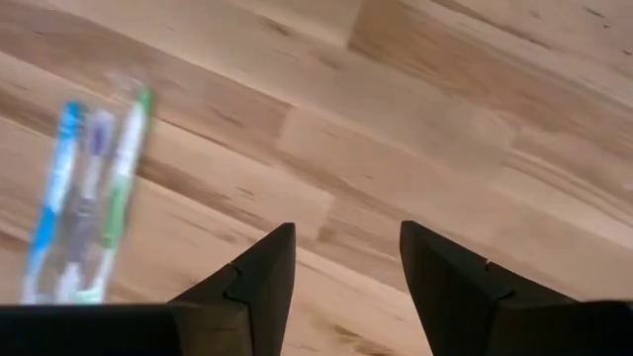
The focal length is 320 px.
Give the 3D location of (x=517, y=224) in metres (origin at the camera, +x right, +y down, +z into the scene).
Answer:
(0.123, 0.030, 0.201)

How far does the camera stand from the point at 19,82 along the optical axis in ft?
0.740

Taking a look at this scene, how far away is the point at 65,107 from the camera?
8.82 inches

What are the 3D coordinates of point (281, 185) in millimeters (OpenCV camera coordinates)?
(-28, 5, 216)

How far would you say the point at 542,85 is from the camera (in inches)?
7.38

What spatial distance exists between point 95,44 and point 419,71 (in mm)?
215

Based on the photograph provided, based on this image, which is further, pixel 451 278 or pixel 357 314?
pixel 357 314

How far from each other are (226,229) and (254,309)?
0.175m

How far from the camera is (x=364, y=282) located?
0.721 feet

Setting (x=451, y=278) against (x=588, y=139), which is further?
(x=588, y=139)

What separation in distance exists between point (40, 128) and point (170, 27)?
0.124 m

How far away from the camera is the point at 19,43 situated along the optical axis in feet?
0.723

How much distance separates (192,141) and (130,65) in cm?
6.6

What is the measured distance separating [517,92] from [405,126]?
0.223ft

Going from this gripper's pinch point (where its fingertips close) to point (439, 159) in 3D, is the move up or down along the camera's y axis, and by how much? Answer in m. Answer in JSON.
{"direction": "up", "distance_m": 0.030}

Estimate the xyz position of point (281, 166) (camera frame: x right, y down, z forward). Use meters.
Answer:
(-0.028, -0.008, 0.214)

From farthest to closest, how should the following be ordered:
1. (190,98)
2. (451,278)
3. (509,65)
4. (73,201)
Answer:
(73,201), (190,98), (509,65), (451,278)

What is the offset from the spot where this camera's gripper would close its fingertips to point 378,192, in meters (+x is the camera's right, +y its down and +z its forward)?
(0.025, -0.009, 0.100)

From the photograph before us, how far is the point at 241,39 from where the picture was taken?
203 millimetres

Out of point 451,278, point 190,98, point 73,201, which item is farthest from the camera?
point 73,201

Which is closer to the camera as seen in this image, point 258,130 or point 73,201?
point 258,130

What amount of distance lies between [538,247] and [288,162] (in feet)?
0.555

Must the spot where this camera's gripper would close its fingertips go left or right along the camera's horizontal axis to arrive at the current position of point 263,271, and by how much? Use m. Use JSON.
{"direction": "left", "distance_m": 0.024}

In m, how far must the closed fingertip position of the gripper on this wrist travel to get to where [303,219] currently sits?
0.112

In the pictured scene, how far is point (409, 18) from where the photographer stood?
0.190m

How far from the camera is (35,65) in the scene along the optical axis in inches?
8.74

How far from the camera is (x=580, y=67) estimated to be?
7.23 inches
